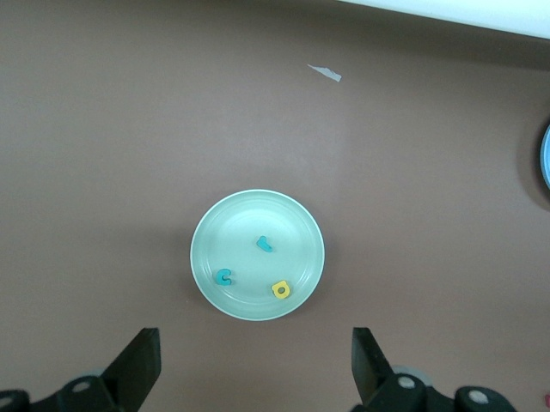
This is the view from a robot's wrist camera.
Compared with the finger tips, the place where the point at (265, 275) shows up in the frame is higher.
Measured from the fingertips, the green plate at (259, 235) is 14 inches away.
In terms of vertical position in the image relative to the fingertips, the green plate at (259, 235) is further up.
